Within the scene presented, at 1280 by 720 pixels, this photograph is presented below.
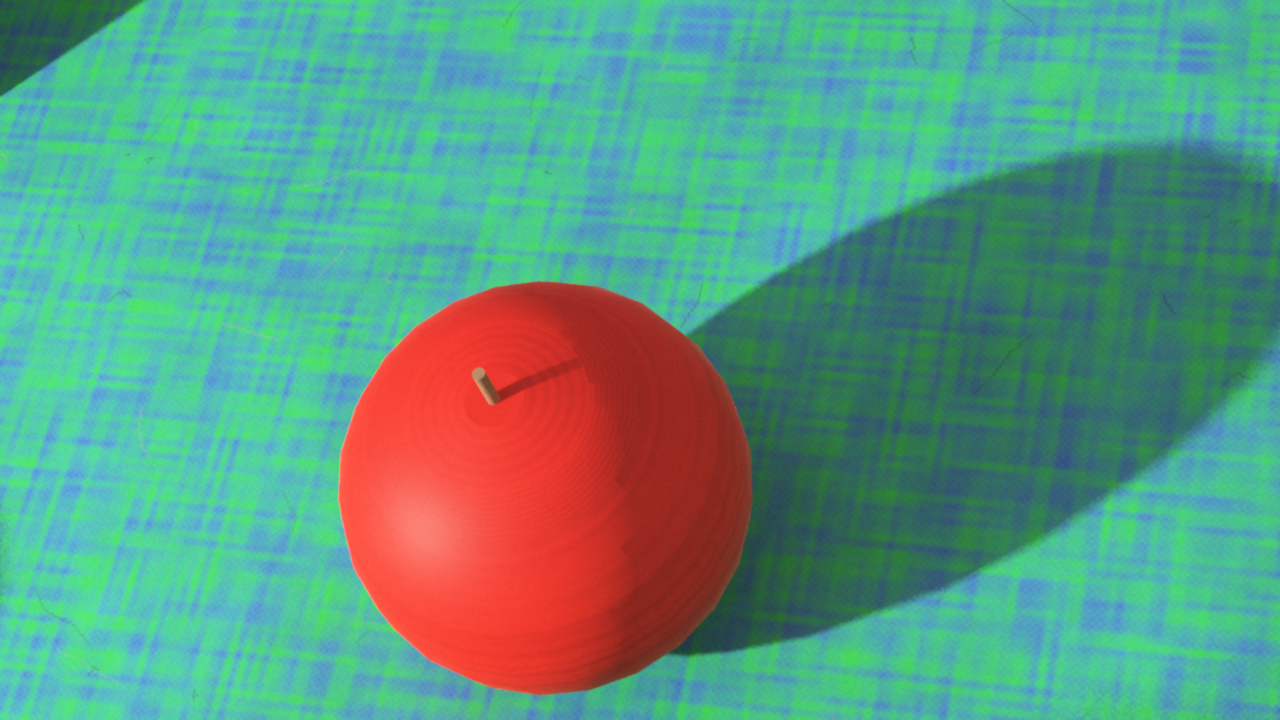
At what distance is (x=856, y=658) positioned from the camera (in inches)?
22.08

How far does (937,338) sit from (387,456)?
0.426 feet

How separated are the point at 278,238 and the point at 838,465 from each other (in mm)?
148

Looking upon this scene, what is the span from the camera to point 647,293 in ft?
2.013

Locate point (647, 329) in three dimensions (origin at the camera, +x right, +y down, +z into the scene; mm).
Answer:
(1, -6, 536)

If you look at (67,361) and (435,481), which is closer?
(435,481)

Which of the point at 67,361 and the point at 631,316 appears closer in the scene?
the point at 631,316

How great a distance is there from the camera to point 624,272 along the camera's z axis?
0.618 m

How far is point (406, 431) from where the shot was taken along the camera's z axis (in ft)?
1.723

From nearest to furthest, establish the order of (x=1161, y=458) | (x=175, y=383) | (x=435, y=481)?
1. (x=435, y=481)
2. (x=1161, y=458)
3. (x=175, y=383)

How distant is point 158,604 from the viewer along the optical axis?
60.5 centimetres

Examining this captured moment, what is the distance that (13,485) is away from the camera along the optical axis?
24.74 inches

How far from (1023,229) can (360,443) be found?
0.512 ft

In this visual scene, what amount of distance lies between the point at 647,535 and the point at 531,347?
0.137 ft

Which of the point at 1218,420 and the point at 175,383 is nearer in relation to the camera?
the point at 1218,420

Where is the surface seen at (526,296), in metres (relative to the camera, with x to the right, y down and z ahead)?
(-0.022, -0.012, 0.538)

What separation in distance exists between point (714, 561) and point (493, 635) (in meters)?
0.045

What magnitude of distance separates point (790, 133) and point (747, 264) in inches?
1.35

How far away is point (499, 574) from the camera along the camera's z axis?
1.693ft

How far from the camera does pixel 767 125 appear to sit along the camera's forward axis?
0.627 m

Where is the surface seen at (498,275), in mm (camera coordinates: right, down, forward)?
(-32, -19, 625)

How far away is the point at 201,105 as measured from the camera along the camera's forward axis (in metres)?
0.668

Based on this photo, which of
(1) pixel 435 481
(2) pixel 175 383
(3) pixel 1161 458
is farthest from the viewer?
(2) pixel 175 383
